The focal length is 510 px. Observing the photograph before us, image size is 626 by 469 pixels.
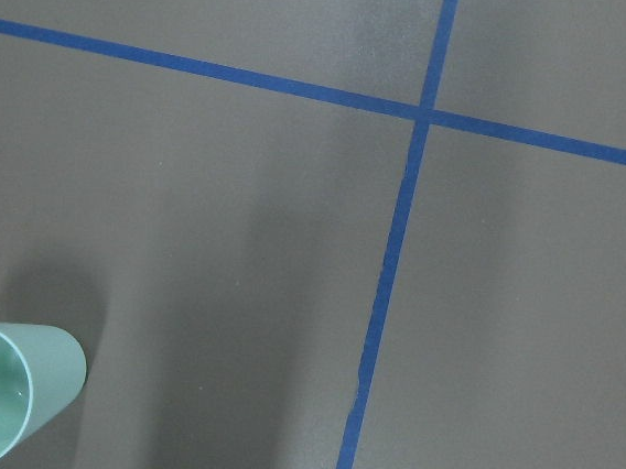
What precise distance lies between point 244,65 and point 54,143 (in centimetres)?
14.5

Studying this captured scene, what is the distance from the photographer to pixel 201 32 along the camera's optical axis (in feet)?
1.181

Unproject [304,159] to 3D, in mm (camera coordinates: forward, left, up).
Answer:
(350, 6, 52)

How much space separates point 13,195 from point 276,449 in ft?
0.830

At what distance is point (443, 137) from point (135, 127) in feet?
0.703

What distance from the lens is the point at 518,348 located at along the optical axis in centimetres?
33.6

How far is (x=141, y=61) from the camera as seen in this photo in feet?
1.180

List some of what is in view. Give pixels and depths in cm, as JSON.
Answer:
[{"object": "green cup", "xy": [1, 400], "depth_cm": 32.8}]

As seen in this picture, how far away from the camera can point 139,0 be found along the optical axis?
1.192 ft

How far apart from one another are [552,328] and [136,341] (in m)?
0.278

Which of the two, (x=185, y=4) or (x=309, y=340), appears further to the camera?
(x=185, y=4)

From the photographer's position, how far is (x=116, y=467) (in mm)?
336

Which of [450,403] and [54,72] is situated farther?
[54,72]

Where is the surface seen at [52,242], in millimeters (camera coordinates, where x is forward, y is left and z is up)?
(350, 181, -6)

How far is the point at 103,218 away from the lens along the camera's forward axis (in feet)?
1.151

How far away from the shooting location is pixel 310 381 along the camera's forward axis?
33.8 centimetres

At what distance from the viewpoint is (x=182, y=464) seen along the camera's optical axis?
336 millimetres
